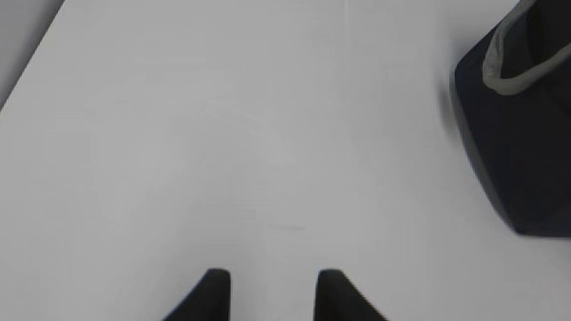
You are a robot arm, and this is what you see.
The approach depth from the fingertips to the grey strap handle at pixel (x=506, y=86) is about 13.5 inches.
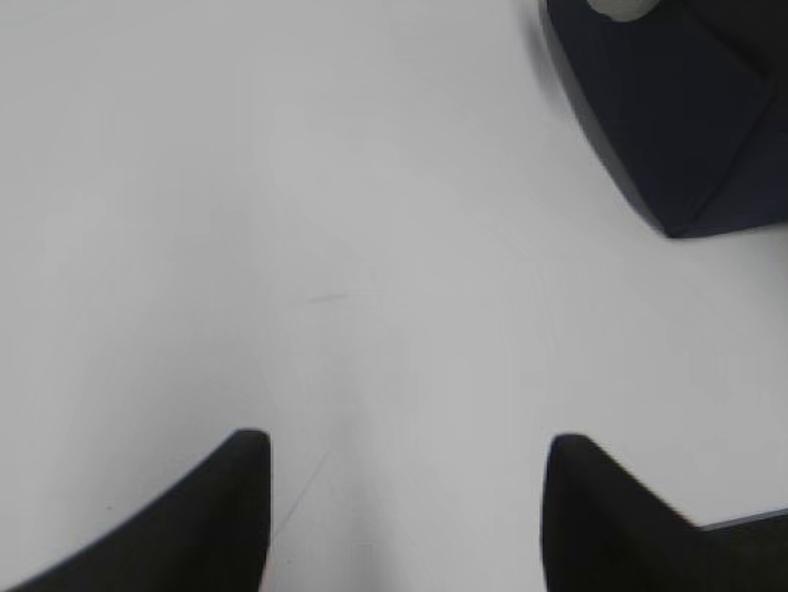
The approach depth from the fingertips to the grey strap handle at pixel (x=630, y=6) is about 13.9 inches.
